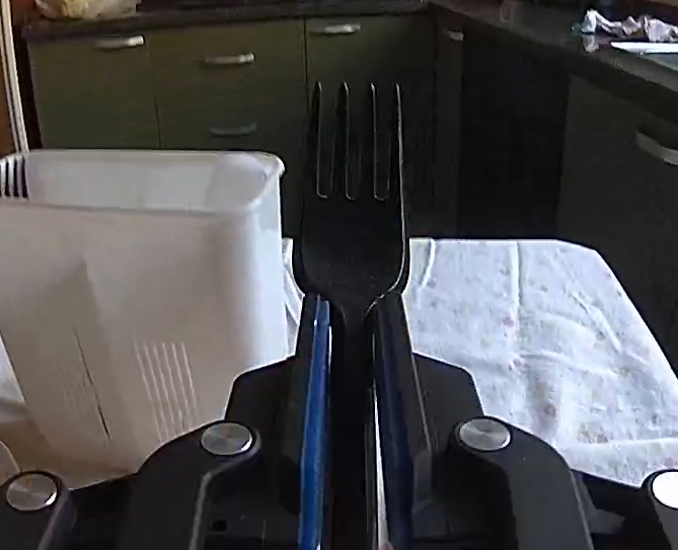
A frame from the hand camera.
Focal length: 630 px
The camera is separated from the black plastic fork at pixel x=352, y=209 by 6 in.
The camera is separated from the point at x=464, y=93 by 62 in.
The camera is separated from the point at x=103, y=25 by 66 in.
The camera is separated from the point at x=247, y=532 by 3 in.
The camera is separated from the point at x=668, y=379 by 14 in.
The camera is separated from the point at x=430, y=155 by 78 in.
